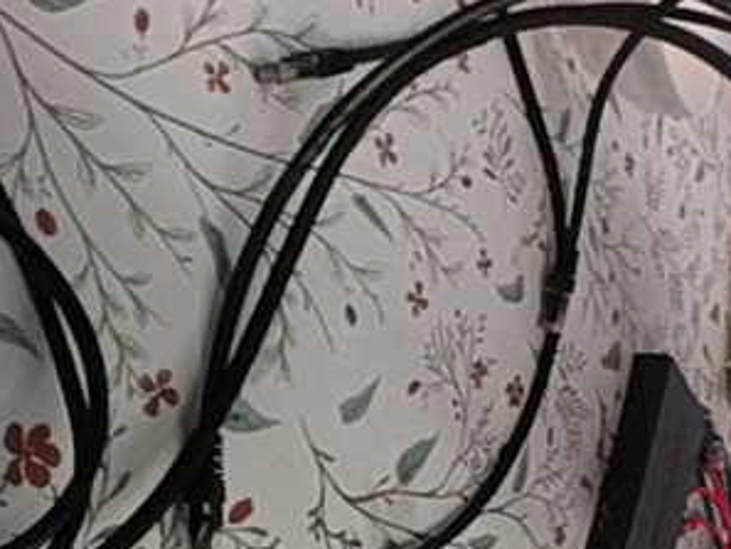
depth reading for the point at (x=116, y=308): 0.236 meters.
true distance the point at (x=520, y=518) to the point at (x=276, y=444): 0.186 meters.
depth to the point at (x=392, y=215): 0.335 meters.
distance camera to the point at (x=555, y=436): 0.443 meters.
